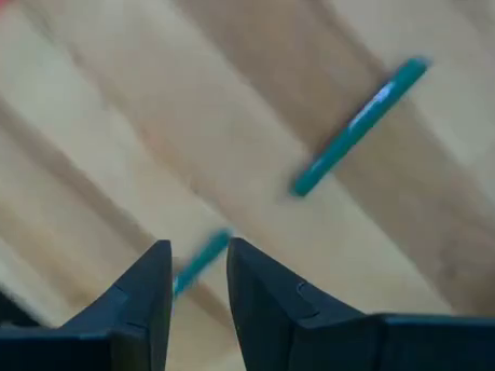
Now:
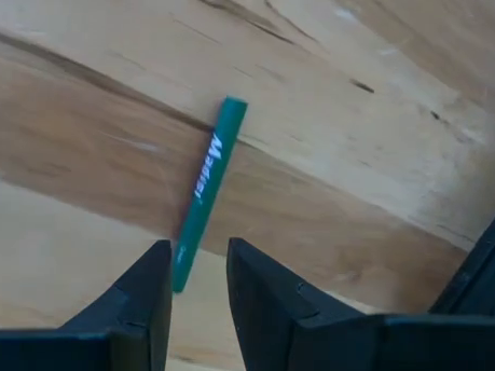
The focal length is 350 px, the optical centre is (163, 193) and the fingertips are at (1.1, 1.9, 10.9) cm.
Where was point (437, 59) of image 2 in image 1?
out of view
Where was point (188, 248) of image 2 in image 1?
[325, 162]
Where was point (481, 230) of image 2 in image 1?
out of view
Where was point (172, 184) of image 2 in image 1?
[338, 110]
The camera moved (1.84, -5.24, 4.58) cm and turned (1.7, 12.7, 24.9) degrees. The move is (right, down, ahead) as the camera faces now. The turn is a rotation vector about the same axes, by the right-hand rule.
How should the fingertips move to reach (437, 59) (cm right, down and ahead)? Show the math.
In image 1: out of view, so can't triangulate
Estimated depth ≈ 13.1 cm
Right of the camera ≈ 10.4 cm
Down from the camera ≈ -5.1 cm
Offset = (right, down, depth) - fingertips = (10.4, -5.1, 13.1) - (1.1, 1.9, 10.9) = (9.3, -7.0, 2.2) cm
Between the fingers? no
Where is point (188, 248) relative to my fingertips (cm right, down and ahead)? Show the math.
In image 1: (325, 162)
Lens distortion: small
Corrected for the turn = (325, 162) rotated by (-1.7, -12.7, -24.9) degrees = (217, 129)
Parallax in y = 129 - 248 = -119 px
Pixels from centre = 129 - 193 = -64 px
Depth = (focal length · move down - pixels from centre · move ahead) / parallax = (350 · (-5.24) - (-64) · 4.58) / (-119) = (-1834 - (-293.12)) / (-119) = -1540.88 / (-119) = 12.9 cm
Right of the camera = (x - centre x) · depth / focal length = (188 - 163) · 12.9 / 350 = 0.9 cm
Down from the camera = (y - centre y) · depth / focal length = (248 - 193) · 12.9 / 350 = 2.0 cm
Offset = (right, down, depth) - fingertips = (0.9, 2.0, 12.9) - (1.1, 1.9, 10.9) = (-0.2, 0.1, 2.0) cm
Between the fingers? no
